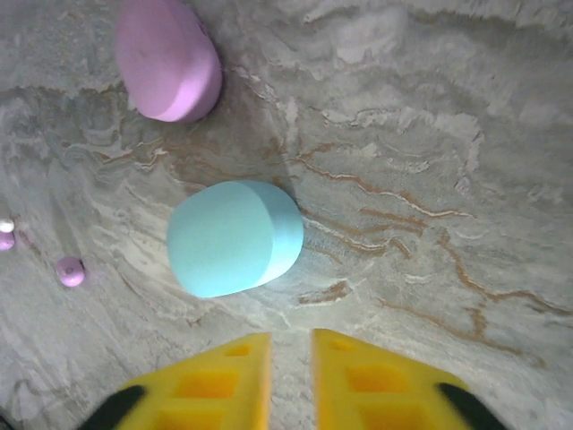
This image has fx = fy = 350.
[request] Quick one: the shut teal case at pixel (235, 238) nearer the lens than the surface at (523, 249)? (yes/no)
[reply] no
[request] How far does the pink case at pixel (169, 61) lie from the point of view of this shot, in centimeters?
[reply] 13.6cm
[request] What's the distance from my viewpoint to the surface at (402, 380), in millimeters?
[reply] 67mm
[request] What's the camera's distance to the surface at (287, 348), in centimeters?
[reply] 14.6cm
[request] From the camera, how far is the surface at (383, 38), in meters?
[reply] 0.113m
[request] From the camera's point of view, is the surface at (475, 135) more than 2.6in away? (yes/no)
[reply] yes
